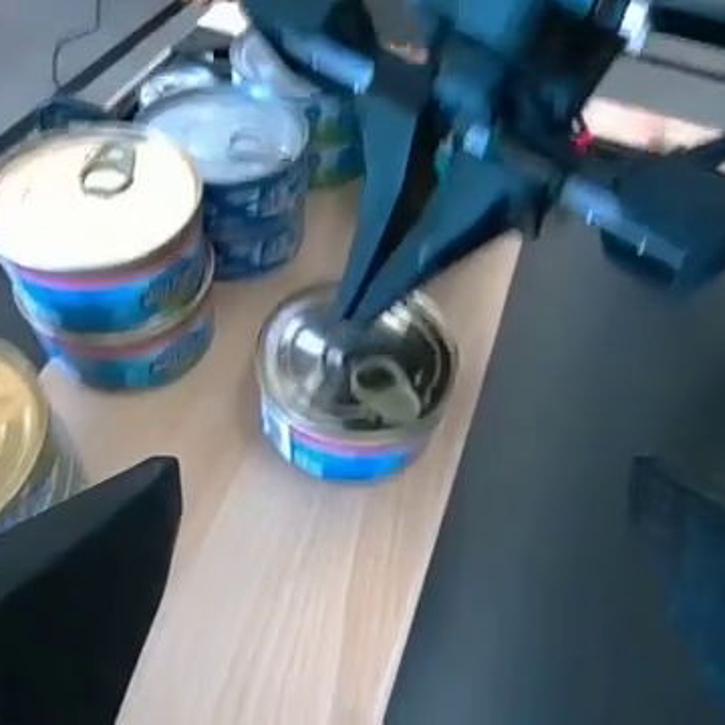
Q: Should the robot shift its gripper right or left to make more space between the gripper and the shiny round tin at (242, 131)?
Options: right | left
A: right
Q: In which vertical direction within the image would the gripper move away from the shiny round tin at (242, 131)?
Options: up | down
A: down
